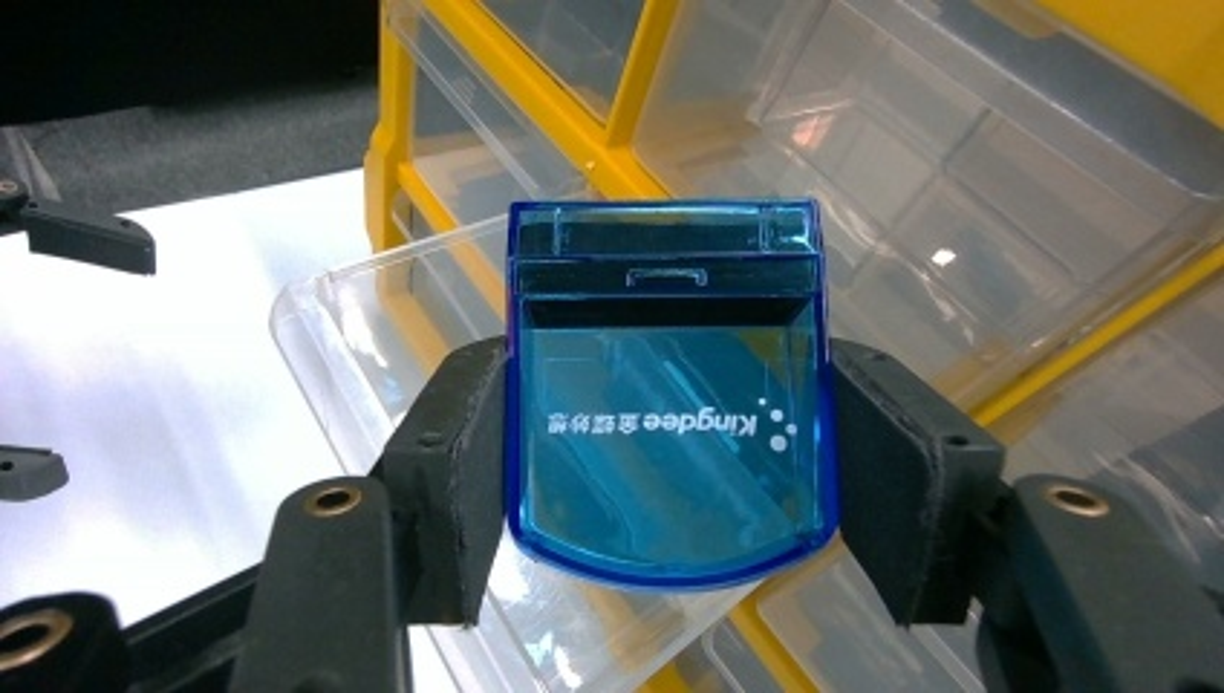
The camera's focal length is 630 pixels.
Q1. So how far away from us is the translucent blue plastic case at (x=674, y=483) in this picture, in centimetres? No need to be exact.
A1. Seen from the camera, the translucent blue plastic case at (x=674, y=483) lies at a depth of 8 centimetres.

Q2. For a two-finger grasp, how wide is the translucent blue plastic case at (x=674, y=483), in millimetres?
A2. The width across the translucent blue plastic case at (x=674, y=483) works out to 44 millimetres.

